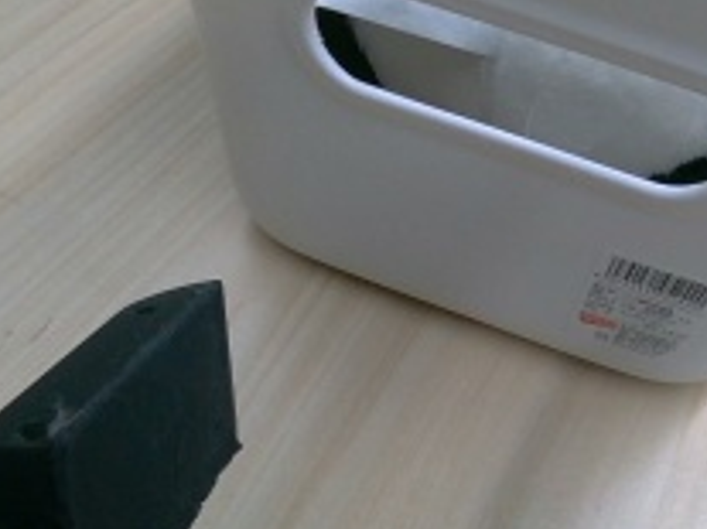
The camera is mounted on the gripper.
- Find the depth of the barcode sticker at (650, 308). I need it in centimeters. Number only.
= 18.0
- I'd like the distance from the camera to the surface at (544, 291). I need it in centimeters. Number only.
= 19.3
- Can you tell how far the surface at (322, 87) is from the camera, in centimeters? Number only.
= 17.8
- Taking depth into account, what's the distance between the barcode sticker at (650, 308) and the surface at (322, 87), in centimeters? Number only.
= 9.8
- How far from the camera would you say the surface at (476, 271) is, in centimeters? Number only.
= 20.0
